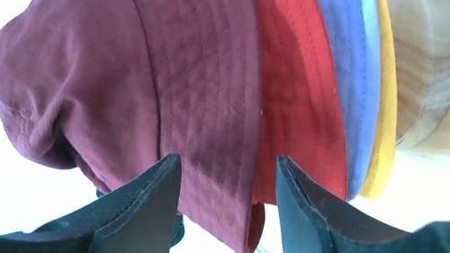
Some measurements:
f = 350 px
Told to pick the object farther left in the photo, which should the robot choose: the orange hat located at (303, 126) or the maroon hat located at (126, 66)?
The maroon hat
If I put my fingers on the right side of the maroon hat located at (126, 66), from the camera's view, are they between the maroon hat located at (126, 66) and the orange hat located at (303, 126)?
Yes
